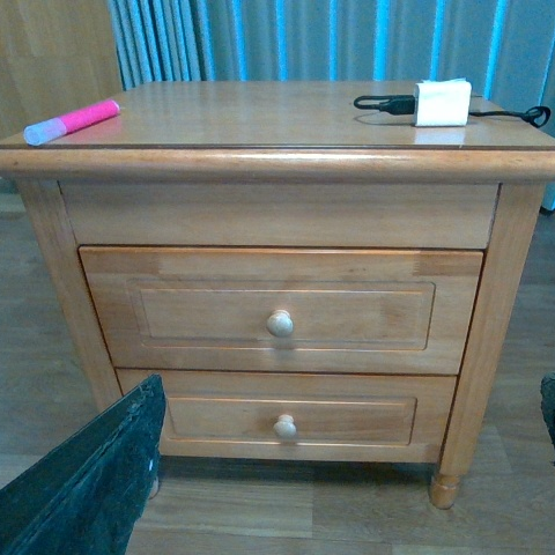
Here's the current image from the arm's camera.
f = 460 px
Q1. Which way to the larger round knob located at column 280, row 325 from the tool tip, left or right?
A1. left

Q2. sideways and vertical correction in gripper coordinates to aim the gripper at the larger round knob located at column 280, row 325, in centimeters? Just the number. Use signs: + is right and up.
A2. [-3.5, -18.6]

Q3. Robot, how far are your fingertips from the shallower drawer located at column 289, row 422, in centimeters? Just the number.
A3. 44.3

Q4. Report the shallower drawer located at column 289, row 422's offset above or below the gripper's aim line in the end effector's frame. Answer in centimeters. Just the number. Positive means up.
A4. -32.8

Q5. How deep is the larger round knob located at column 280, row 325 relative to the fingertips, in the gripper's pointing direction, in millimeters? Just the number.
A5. 286

